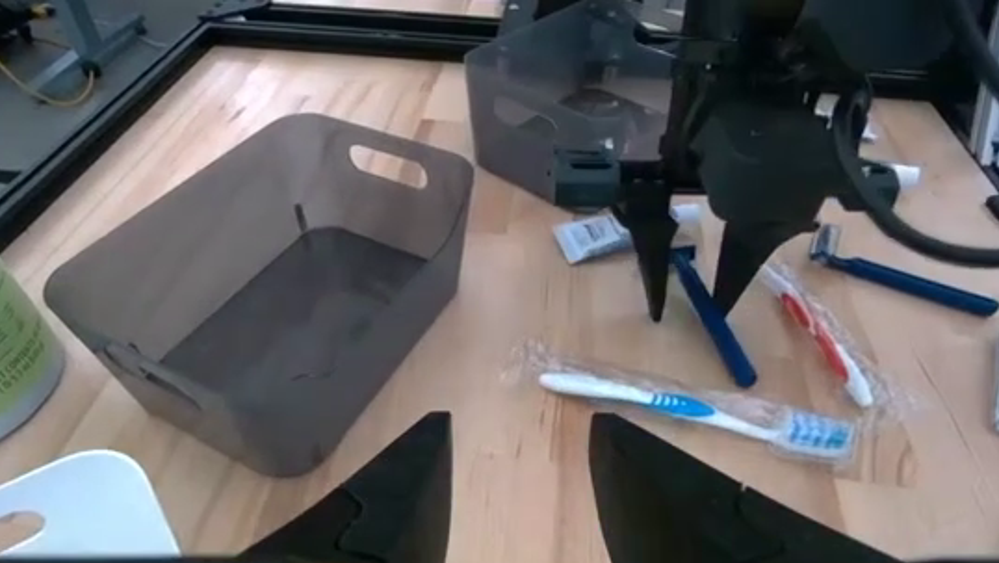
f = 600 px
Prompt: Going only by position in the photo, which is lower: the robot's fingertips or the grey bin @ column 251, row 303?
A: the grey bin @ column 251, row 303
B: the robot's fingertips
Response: B: the robot's fingertips

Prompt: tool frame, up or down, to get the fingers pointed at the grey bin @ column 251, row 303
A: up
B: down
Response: B: down

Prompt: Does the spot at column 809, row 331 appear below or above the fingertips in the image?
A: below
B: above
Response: B: above

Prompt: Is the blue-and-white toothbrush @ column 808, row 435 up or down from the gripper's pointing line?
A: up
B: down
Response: B: down

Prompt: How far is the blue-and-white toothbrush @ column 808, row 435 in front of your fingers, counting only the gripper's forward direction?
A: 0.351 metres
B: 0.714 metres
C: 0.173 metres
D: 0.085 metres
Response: C: 0.173 metres

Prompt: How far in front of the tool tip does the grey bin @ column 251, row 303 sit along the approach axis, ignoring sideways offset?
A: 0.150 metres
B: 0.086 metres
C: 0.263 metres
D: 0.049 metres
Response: C: 0.263 metres

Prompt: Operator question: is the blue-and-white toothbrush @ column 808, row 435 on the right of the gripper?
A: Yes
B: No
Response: A: Yes

